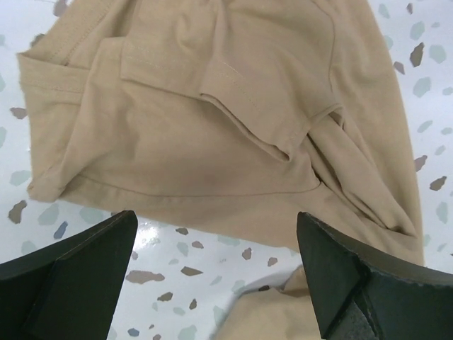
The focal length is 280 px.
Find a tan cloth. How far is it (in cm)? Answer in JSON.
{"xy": [287, 85], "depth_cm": 20.5}
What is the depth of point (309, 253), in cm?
12.5
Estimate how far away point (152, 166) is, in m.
0.211
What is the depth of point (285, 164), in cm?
22.7
